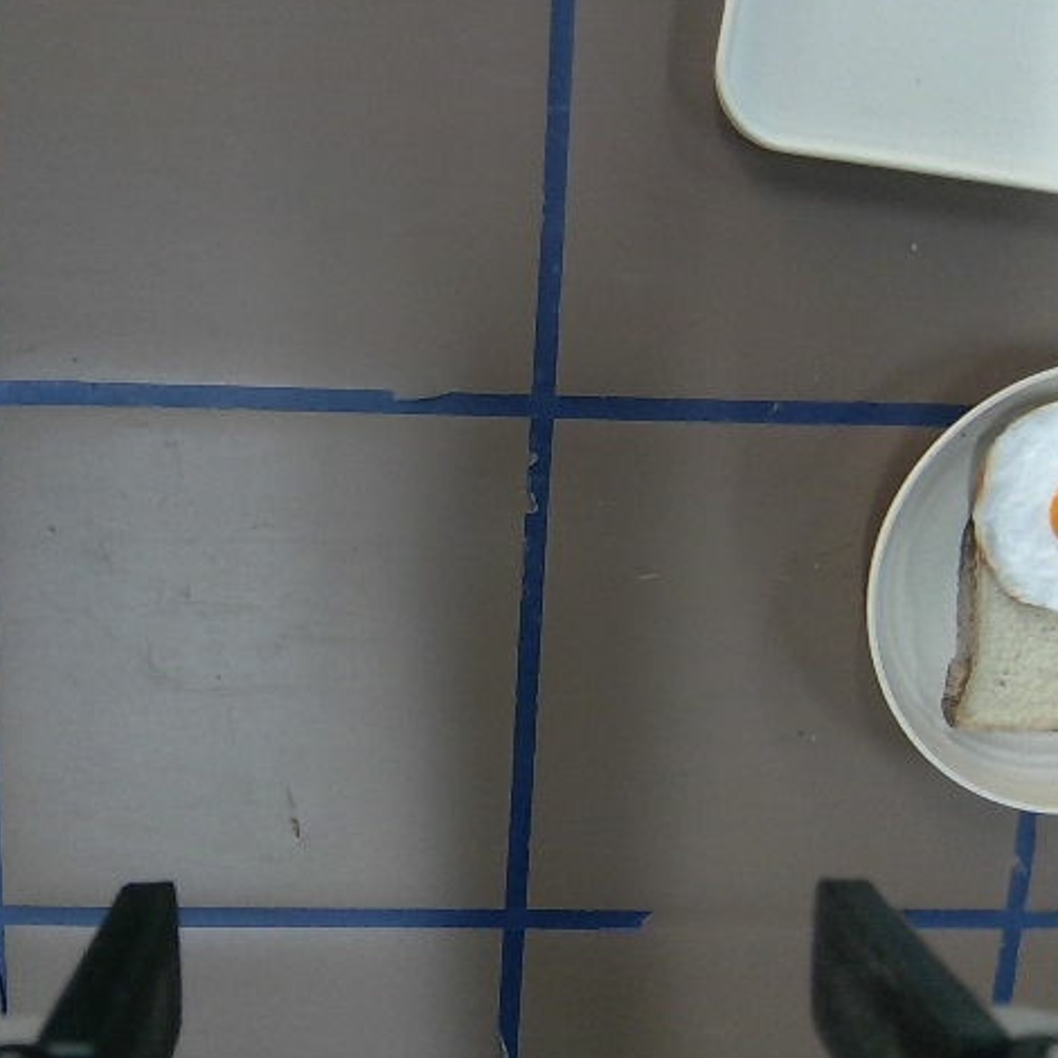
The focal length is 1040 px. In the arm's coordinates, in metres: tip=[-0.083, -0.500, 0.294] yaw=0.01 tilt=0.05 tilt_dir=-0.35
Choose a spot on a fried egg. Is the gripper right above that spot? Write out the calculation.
Fried egg: pixel (1047, 505)
Spot straight below the gripper: (410, 576)
Gap right in the image ≈ 0.265 m
Gap up in the image ≈ 0.027 m
Image right, in the arm's axes = (cos(yaw), sin(yaw)) = (cos(0.01), sin(0.01)) = (1.000, 0.010)
Image up, in the arm's axes = (-sin(yaw), cos(yaw)) = (-0.010, 1.000)
Move = gap right × image right + gap up × image up = 0.265 × (1.000, 0.010) + 0.027 × (-0.010, 1.000) = (0.265, 0.030) m
Goal = tip + move = (-0.083, -0.500) + (0.265, 0.030) = (0.182, -0.470) m
Length of the move = √(0.265² + 0.030²) = 0.267 m
Lined up (within 0.02 m)? 0.267 ≥ 0.02, so no
